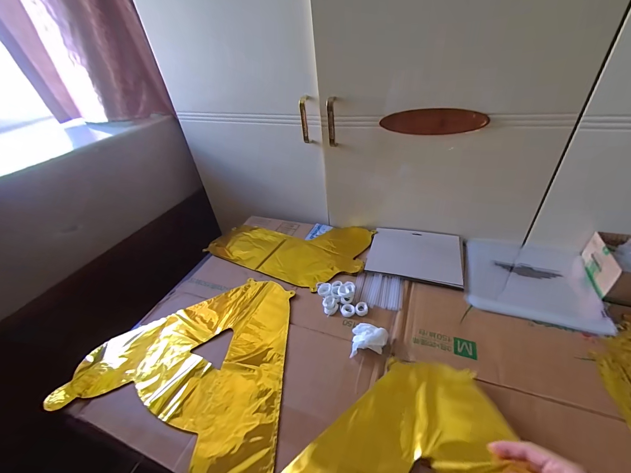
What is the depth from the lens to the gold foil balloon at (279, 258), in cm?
71.1
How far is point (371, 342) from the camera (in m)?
0.452
